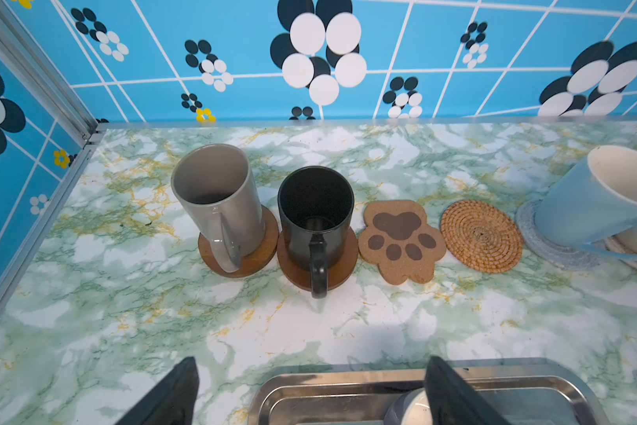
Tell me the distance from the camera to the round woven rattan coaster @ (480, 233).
about 36.8 cm
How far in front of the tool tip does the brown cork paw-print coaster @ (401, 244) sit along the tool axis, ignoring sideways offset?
about 24.3 cm
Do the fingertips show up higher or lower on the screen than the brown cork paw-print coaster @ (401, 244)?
lower
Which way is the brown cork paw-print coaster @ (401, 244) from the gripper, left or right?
right
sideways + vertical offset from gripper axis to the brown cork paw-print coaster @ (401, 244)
right by 12.9 cm, down by 10.2 cm
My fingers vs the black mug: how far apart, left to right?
right by 1.1 cm
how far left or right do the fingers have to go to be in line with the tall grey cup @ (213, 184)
left by 11.3 cm
